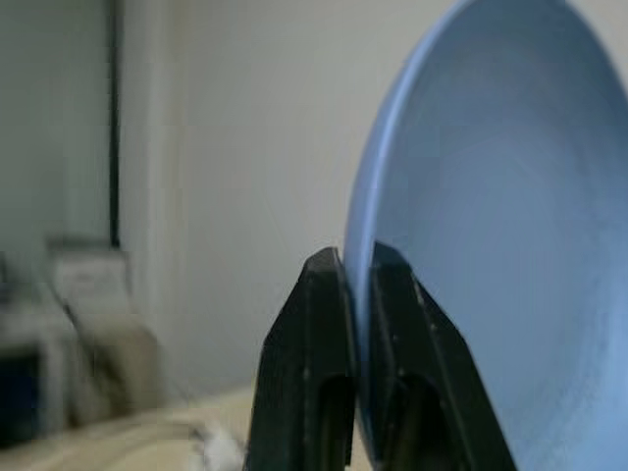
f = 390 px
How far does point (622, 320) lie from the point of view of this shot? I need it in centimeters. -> 16.8cm.
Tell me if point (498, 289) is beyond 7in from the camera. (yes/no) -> No.
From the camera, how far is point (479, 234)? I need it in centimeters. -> 13.0cm.
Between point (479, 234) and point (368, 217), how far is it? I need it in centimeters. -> 7.3cm.
